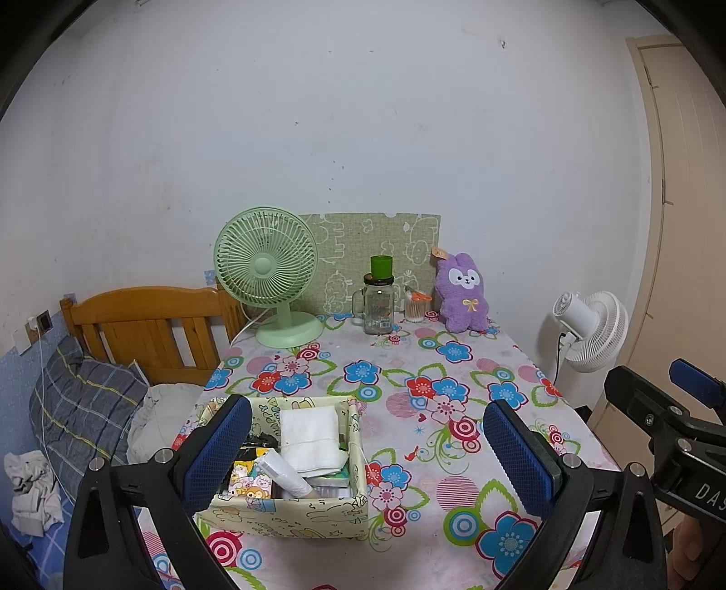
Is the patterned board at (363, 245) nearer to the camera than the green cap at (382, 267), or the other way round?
The green cap
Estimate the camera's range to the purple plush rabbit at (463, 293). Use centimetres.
68.7 centimetres
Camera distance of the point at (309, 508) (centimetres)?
20.0 centimetres
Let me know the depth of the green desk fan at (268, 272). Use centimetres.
51.5 centimetres
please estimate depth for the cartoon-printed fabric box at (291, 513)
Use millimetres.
202 millimetres
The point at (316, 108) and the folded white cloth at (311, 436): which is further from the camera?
The point at (316, 108)
